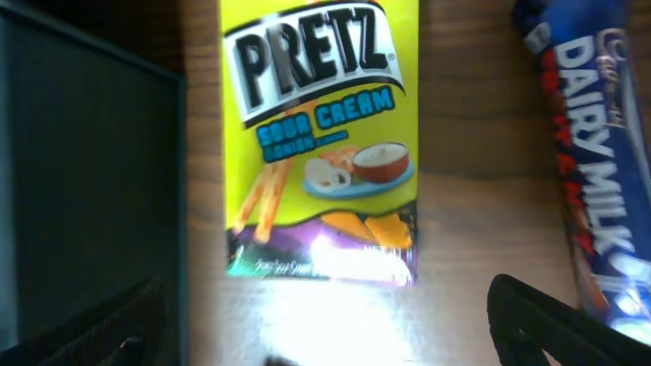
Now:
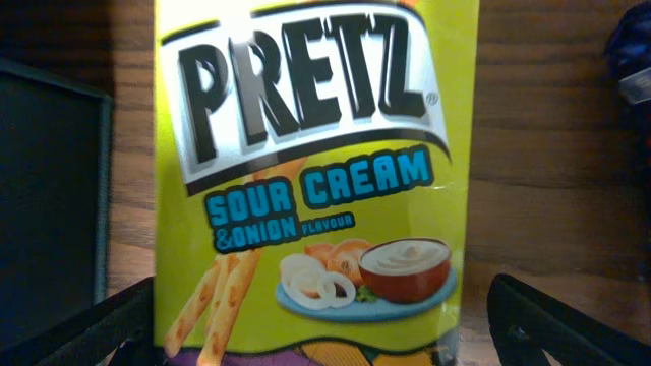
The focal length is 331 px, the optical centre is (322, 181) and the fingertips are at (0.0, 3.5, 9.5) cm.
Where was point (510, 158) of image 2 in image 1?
[456, 99]
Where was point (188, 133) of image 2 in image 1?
[244, 90]
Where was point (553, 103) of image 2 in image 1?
[483, 60]
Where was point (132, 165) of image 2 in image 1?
[200, 125]
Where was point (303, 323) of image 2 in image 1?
[319, 202]
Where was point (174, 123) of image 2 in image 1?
[235, 85]
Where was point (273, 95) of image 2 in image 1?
[295, 62]
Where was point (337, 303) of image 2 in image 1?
[340, 187]
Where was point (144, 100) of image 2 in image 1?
[207, 80]
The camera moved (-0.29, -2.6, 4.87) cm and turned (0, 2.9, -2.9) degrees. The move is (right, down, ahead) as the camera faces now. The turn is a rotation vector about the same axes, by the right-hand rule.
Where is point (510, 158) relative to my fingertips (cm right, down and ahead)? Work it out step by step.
In image 1: (456, 99)
Lens distortion: small
With the camera's turn undone = (456, 99) rotated by (0, -2.9, 2.9) degrees = (441, 107)
Parallax in x = 441 − 510 = -69 px
Pixels from centre = 441 − 322 = 119 px
Depth = (focal length × move right − pixels from centre × move ahead) / parallax = (331 × (-0.29) − 119 × 4.87) / (-69) = (-95.99 − 579.53) / (-69) = -675.52 / (-69) = 9.8 cm
Right of the camera = (x − centre x) × depth / focal length = (510 − 322) × 9.8 / 331 = 5.6 cm
Down from the camera = (y − centre y) × depth / focal length = (158 − 181) × 9.8 / 331 = -0.7 cm
Offset = (right, down, depth) − fingertips = (5.6, -0.7, 9.8) − (0.0, 3.5, 9.5) = (5.6, -4.2, 0.3) cm
Between the fingers? no
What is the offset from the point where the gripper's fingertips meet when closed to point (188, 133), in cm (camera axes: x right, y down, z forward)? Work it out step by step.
In image 1: (244, 90)
Lens distortion: small
With the camera's turn undone = (244, 90) rotated by (0, -2.9, 2.9) degrees = (231, 85)
Parallax in y = 85 − 133 = -48 px
Pixels from centre = 85 − 181 = -96 px
Depth = (focal length × move down − pixels from centre × move ahead) / parallax = (331 × (-2.6) − (-96) × 4.87) / (-48) = (-860.6 − (-467.52)) / (-48) = -393.08 / (-48) = 8.2 cm
Right of the camera = (x − centre x) × depth / focal length = (188 − 322) × 8.2 / 331 = -3.3 cm
Down from the camera = (y − centre y) × depth / focal length = (133 − 181) × 8.2 / 331 = -1.2 cm
Offset = (right, down, depth) − fingertips = (-3.3, -1.2, 8.2) − (0.0, 3.5, 9.5) = (-3.3, -4.7, -1.3) cm
Between the fingers? no
